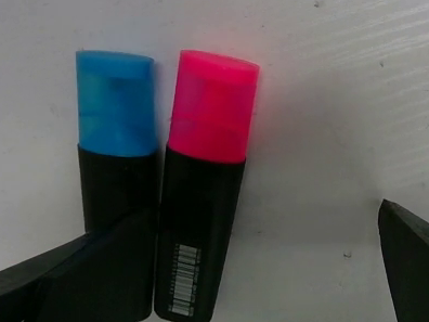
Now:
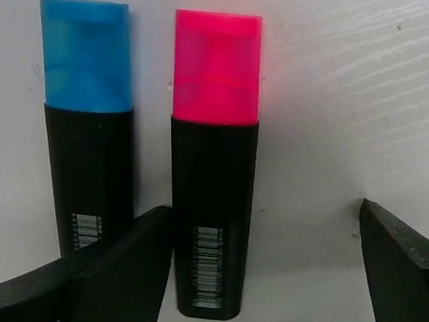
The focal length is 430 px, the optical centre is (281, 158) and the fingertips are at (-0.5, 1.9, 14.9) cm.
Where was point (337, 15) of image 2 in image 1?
[323, 54]
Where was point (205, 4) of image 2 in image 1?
[202, 45]
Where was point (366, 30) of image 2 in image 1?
[352, 67]
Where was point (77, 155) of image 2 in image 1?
[105, 190]
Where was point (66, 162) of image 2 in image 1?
[96, 195]
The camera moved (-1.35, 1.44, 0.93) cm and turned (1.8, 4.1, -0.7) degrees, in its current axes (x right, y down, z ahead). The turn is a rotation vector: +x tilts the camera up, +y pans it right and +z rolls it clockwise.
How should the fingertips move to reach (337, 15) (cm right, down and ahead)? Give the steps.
In image 1: (323, 54)
Lens distortion: small
With the camera's turn undone = (323, 54) rotated by (-1.8, -4.1, 0.7) degrees = (293, 69)
Shift in y = 69 - 15 = 54 px
Pixels from centre = 69 - 158 = -89 px
Depth = (focal length * move down - pixels from centre * move ahead) / shift = (430 * 1.44 - (-89) * 0.93) / 54 = (619.2 - (-82.77)) / 54 = 701.97 / 54 = 13.0 cm
Right of the camera = (x - centre x) * depth / focal length = (337 - 281) * 13.0 / 430 = 1.7 cm
Down from the camera = (y - centre y) * depth / focal length = (15 - 158) * 13.0 / 430 = -4.3 cm
From the fingertips = (right, down, depth) - fingertips = (1.7, -4.3, 13.0) - (-0.5, 1.9, 14.9) = (2.2, -6.2, -1.9) cm
Between the fingers? no
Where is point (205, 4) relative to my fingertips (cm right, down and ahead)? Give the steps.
In image 1: (202, 45)
Lens distortion: small
With the camera's turn undone = (202, 45) rotated by (-1.8, -4.1, 0.7) degrees = (172, 57)
Shift in y = 57 - 4 = 53 px
Pixels from centre = 57 - 158 = -101 px
Depth = (focal length * move down - pixels from centre * move ahead) / shift = (430 * 1.44 - (-101) * 0.93) / 53 = (619.2 - (-93.93)) / 53 = 713.13 / 53 = 13.5 cm
Right of the camera = (x - centre x) * depth / focal length = (205 - 281) * 13.5 / 430 = -2.4 cm
Down from the camera = (y - centre y) * depth / focal length = (4 - 158) * 13.5 / 430 = -4.8 cm
From the fingertips = (right, down, depth) - fingertips = (-2.4, -4.8, 13.5) - (-0.5, 1.9, 14.9) = (-1.9, -6.7, -1.4) cm
Between the fingers? no
